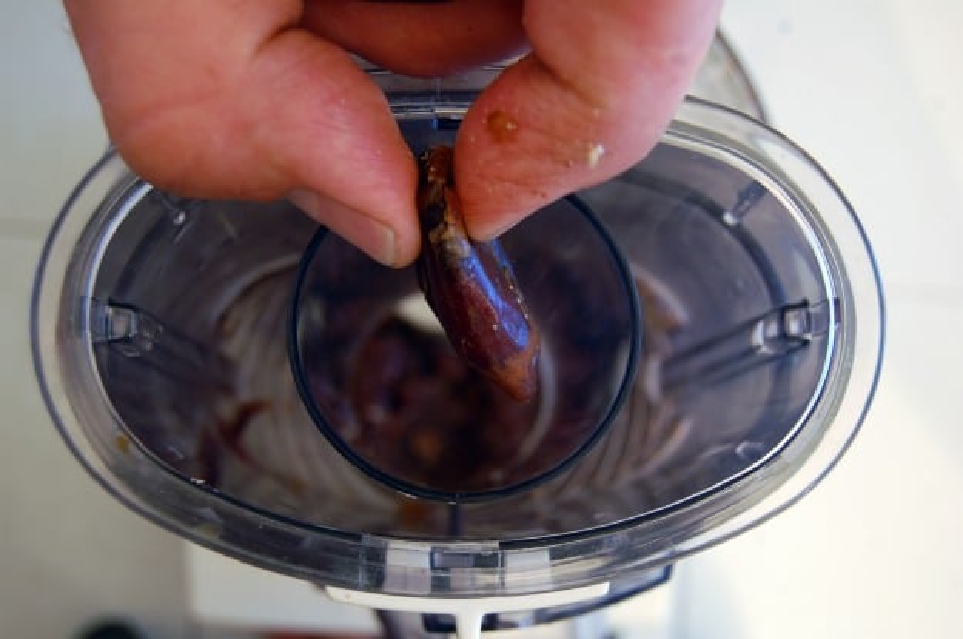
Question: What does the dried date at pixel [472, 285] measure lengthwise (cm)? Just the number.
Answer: 3.9

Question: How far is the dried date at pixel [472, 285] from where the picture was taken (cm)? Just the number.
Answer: 20.7

